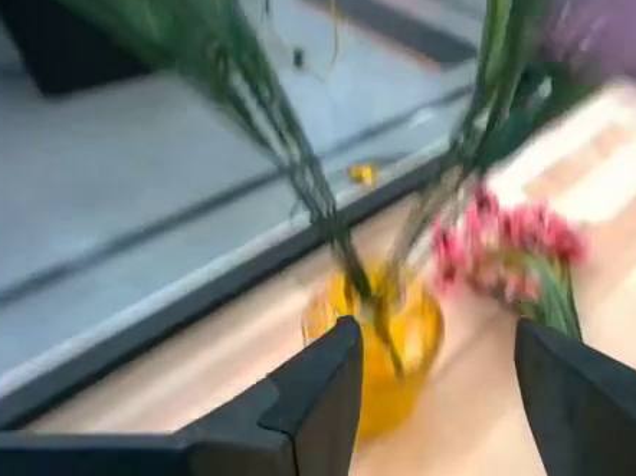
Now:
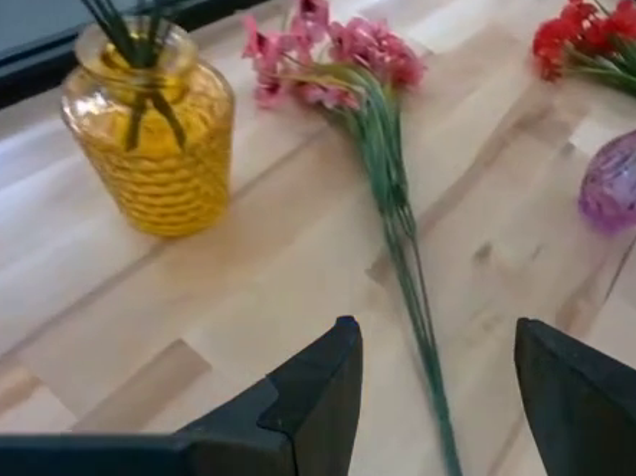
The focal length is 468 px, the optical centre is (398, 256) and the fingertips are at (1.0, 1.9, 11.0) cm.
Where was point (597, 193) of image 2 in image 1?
out of view
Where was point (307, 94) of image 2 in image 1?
[481, 278]
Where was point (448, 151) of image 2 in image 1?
[624, 330]
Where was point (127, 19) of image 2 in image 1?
[364, 262]
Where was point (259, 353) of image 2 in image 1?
out of view
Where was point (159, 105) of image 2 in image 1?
[382, 336]
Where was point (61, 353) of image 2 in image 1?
out of view
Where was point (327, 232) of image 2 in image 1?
[516, 427]
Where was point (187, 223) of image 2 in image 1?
[387, 415]
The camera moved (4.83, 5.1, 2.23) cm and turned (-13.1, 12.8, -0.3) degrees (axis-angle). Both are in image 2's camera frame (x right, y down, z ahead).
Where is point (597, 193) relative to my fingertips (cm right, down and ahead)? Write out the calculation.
Same point in image 1: out of view, so can't triangulate
Depth ≈ 32.1 cm
Right of the camera ≈ 13.8 cm
Down from the camera ≈ -4.3 cm
From the fingertips = (right, down, depth) - fingertips = (13.8, -4.3, 32.1) - (1.0, 1.9, 11.0) = (12.8, -6.2, 21.1) cm
Between the fingers? no
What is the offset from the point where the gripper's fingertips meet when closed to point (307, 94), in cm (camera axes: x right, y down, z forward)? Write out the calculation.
Same point in image 1: (481, 278)
Lens distortion: small
Corrected for the turn = (481, 278) rotated by (13.1, -12.8, 0.3) degrees = (376, 170)
Shift in y = 170 - 94 = 76 px
Pixels from centre = 170 - 256 = -86 px
Depth = (focal length · move down - pixels from centre · move ahead) / shift = (468 · 5.1 - (-86) · 2.23) / 76 = (2386.8 - (-191.78)) / 76 = 2578.58 / 76 = 33.9 cm
Right of the camera = (x - centre x) · depth / focal length = (307 - 398) · 33.9 / 468 = -6.6 cm
Down from the camera = (y - centre y) · depth / focal length = (94 - 256) · 33.9 / 468 = -11.7 cm
From the fingertips = (right, down, depth) - fingertips = (-6.6, -11.7, 33.9) - (1.0, 1.9, 11.0) = (-7.6, -13.6, 22.9) cm
Between the fingers? no
